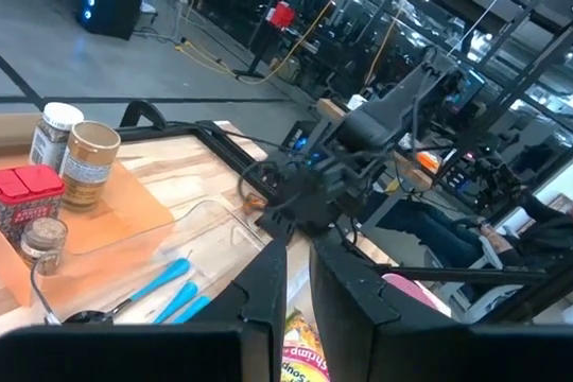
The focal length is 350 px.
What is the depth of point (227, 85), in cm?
425.2
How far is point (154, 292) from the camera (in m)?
0.440
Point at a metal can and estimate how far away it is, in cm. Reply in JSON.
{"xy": [92, 148], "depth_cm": 41.9}
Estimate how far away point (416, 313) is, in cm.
6.1
